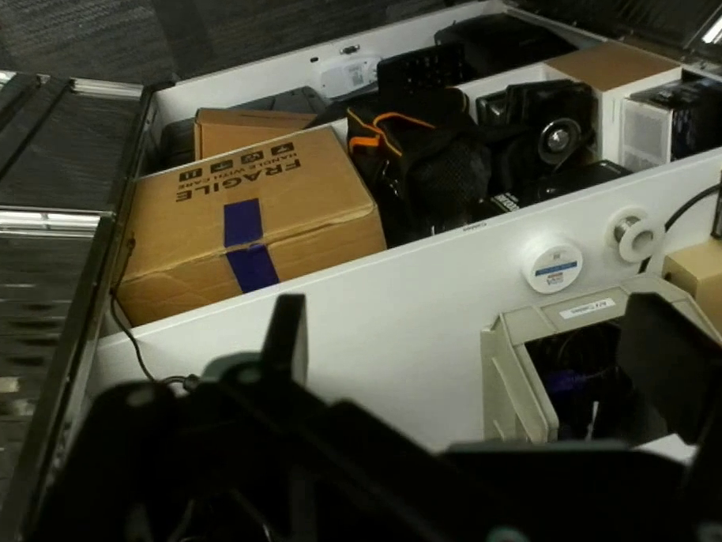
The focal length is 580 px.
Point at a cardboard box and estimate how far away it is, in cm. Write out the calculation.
Position in the image: (257, 216)
Opposite edges: (130, 254), (362, 184)
Apparent size = sqrt((362 - 130)^2 + (254 - 184)^2) = 242 px
Physical size ≈ 30.6 cm
Depth = focal length * physical size / apparent size = 580 * 30.6 / 242 = 73.3 cm
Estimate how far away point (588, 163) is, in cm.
86.8
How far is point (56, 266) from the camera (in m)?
0.650
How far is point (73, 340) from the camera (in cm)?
53.7
